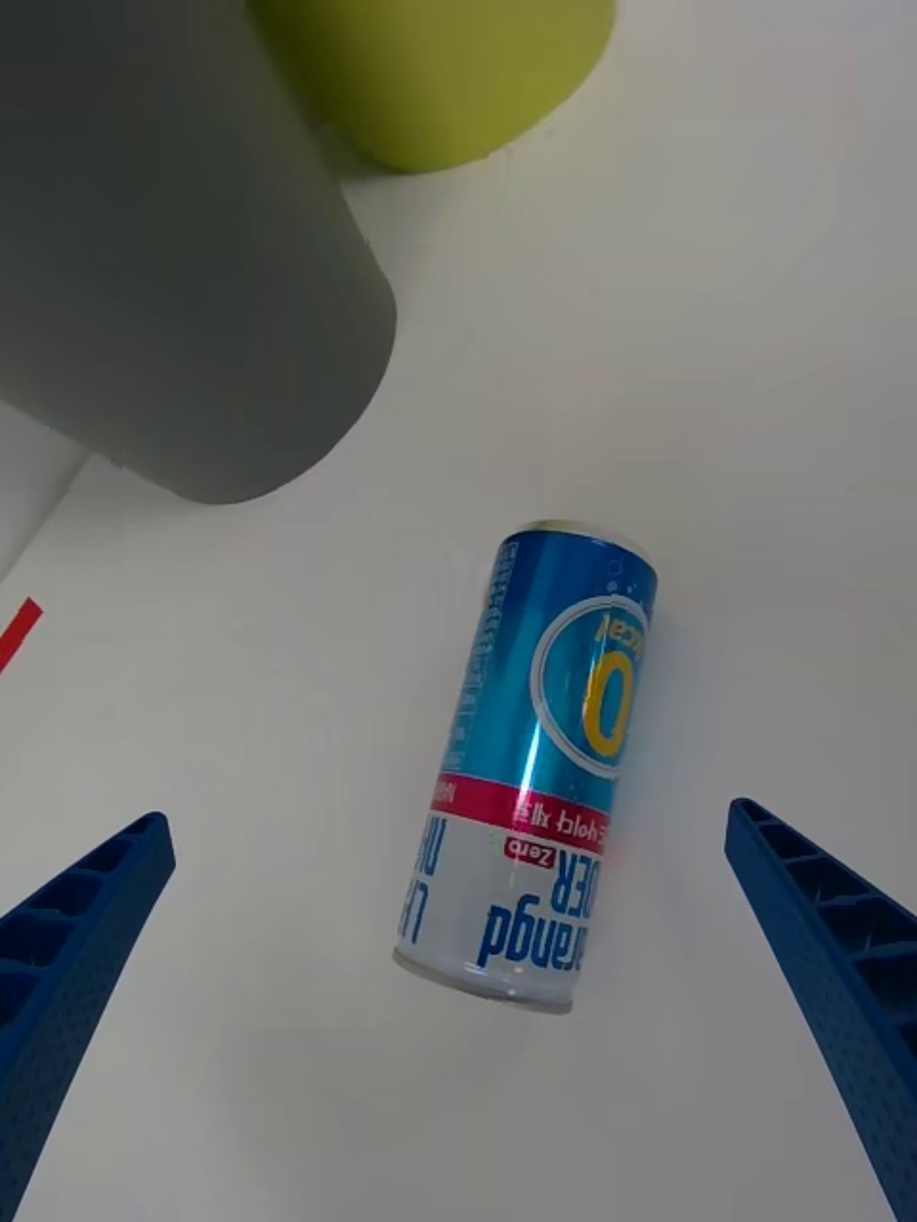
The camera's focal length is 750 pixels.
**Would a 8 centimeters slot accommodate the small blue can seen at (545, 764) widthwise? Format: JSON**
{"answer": true}

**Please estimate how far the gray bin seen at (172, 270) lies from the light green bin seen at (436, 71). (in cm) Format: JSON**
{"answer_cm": 18.6}

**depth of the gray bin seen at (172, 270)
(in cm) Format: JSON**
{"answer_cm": 25.0}

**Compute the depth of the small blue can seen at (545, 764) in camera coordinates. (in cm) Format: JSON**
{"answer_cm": 20.3}

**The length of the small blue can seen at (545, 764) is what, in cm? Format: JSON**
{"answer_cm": 12.8}

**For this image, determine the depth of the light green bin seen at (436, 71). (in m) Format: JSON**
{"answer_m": 0.343}

